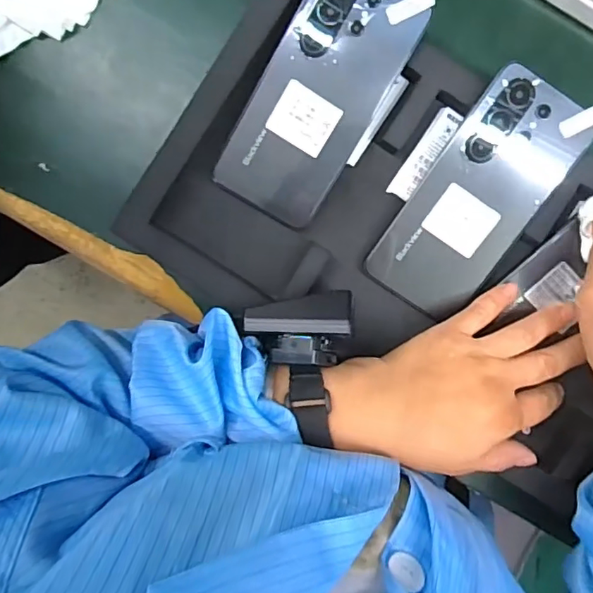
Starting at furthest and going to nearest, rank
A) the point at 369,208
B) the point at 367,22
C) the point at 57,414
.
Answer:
the point at 369,208 > the point at 367,22 > the point at 57,414

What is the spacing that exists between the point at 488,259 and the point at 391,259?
6.7cm

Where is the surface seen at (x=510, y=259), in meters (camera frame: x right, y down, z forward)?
(0.148, -0.026, 0.361)

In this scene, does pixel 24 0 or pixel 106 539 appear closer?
pixel 106 539

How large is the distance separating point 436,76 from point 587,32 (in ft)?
0.39

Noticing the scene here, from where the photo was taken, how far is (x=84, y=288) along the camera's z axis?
1.04 meters

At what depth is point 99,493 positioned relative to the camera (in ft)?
0.81

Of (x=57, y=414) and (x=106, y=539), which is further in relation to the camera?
(x=57, y=414)

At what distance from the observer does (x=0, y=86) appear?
0.38 meters

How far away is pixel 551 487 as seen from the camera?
37.6 cm

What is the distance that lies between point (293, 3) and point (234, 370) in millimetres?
235

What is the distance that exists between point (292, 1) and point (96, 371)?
10.21 inches

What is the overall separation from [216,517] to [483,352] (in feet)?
0.63

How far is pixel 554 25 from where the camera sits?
0.36m

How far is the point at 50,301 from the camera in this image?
1.05m

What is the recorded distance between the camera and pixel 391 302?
0.38 metres

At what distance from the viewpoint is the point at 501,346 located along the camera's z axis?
0.34 metres

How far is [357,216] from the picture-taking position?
14.68 inches

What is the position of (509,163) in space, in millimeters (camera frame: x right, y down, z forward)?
(140, -88, 340)

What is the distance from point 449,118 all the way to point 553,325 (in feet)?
0.52

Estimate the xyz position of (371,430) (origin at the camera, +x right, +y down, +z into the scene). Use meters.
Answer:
(0.045, 0.079, 0.322)

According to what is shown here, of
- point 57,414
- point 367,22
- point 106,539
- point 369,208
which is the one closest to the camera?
point 106,539

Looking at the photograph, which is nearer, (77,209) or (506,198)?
(506,198)
